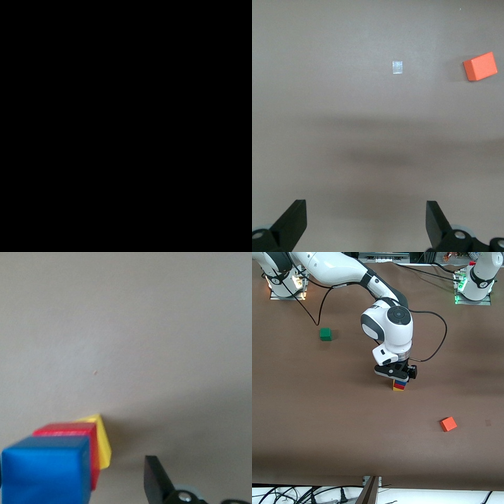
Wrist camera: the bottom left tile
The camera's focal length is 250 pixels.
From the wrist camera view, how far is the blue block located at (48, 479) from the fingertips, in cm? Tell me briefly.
From the fingertips, the distance to the blue block located at (48, 479) comes to 2.9 centimeters.

